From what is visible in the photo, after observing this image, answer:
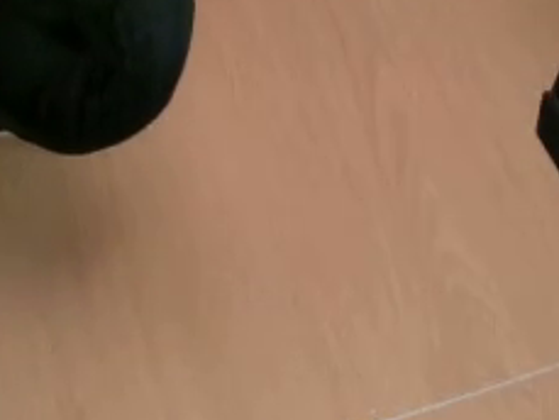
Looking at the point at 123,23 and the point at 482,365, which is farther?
the point at 482,365

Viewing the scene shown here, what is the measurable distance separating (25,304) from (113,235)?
9.8 cm

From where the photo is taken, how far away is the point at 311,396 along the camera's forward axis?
2.344ft

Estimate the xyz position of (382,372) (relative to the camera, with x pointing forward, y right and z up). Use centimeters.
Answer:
(73.1, 8.9, -14.1)

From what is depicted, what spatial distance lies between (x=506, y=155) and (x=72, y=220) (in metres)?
0.430

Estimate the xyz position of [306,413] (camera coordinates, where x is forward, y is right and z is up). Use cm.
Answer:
(71.0, 2.2, -17.4)

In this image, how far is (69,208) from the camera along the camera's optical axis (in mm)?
734

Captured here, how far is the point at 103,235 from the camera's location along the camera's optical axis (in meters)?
0.730

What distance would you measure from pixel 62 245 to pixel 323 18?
0.359 meters

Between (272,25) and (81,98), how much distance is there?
41.1 centimetres

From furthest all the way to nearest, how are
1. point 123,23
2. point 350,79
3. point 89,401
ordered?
1. point 350,79
2. point 89,401
3. point 123,23

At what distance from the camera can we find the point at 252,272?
29.13 inches

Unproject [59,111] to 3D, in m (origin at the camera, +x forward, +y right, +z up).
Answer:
(0.449, -0.126, 0.057)

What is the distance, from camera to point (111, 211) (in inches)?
29.09

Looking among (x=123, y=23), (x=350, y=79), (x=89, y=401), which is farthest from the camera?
(x=350, y=79)

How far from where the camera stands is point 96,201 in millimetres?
739

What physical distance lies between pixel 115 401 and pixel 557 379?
39.1cm

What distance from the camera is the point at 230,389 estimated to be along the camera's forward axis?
70.6cm

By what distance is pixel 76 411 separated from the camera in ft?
2.240

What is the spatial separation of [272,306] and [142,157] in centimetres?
18.5

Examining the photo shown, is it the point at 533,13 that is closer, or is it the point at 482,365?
the point at 482,365

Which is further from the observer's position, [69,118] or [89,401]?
[89,401]

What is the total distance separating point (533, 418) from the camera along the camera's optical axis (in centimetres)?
73.7
